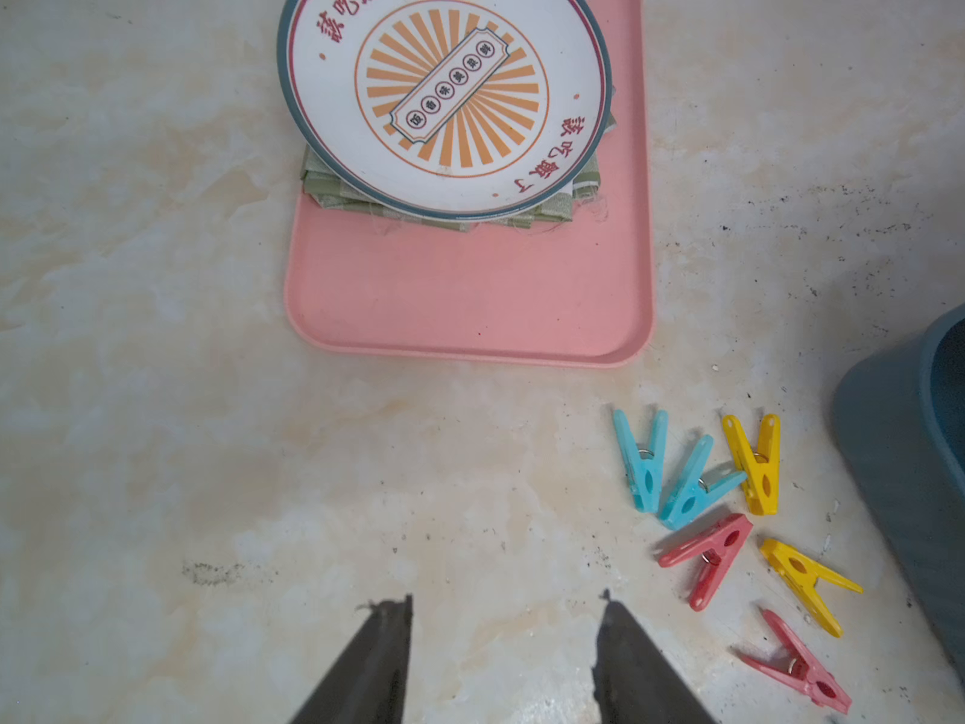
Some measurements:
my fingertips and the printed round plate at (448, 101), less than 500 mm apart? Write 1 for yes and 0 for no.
1
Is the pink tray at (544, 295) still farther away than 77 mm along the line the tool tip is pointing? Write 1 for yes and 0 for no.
1
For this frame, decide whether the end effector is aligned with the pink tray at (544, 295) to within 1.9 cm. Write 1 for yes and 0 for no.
0
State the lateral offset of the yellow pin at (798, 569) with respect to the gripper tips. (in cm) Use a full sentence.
Measured sideways from the fingers, the position of the yellow pin at (798, 569) is 17.3 cm right.
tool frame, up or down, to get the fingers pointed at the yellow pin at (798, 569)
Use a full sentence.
For pointing at the yellow pin at (798, 569), the required vertical shift in the end effector's frame is down.
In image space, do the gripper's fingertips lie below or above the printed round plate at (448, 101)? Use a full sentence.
In the camera image, the gripper's fingertips are below the printed round plate at (448, 101).
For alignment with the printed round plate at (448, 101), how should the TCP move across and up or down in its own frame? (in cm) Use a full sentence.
The in-plane displacement from the gripper axis to the printed round plate at (448, 101) amounts to 2.5 cm left and 12.0 cm up.
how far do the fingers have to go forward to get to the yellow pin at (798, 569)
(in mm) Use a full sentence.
The axial distance from the jaws to the yellow pin at (798, 569) is 95 mm.
